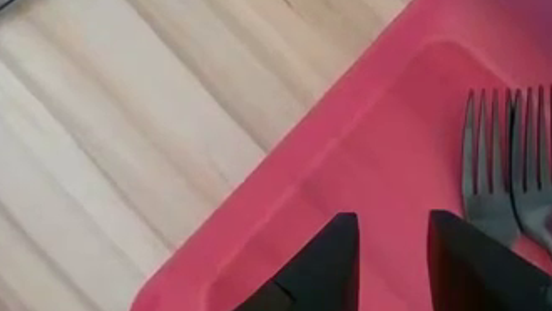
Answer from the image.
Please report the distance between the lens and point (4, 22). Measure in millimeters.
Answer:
249 mm
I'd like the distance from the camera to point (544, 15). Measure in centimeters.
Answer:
19.6 cm
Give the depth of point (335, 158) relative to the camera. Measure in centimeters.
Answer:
23.4 cm
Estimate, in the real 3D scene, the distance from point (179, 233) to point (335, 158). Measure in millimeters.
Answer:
72 mm
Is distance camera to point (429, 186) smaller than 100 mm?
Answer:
no
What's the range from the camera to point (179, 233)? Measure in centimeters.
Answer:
23.0 cm
